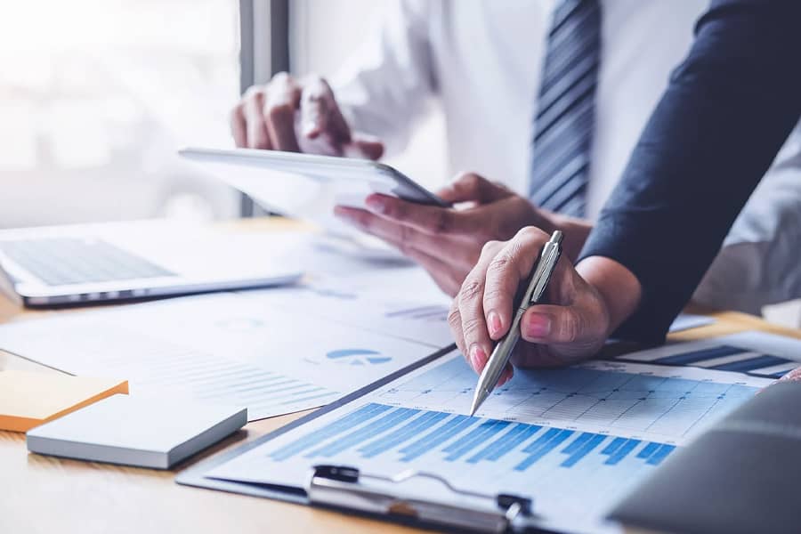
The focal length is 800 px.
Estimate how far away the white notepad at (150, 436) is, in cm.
43.0
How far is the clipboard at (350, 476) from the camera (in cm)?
36.0
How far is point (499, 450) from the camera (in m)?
0.444
